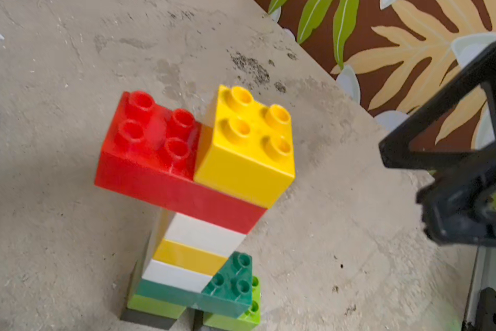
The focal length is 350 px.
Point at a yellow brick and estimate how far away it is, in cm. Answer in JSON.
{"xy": [245, 164], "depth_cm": 11.8}
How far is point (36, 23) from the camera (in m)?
0.325
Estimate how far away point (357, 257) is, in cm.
35.7
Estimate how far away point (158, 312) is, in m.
0.209
